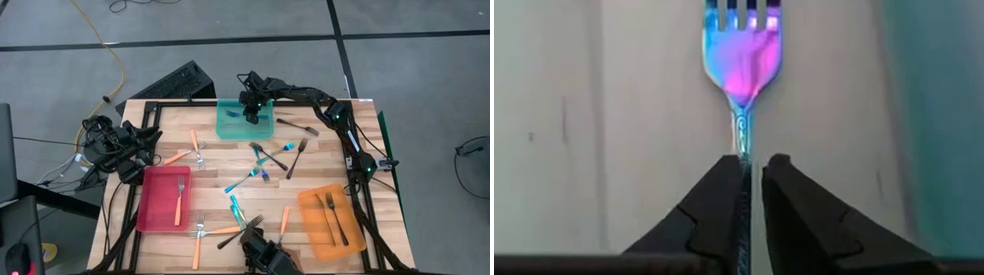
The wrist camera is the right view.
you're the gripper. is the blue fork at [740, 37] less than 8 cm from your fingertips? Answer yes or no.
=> yes
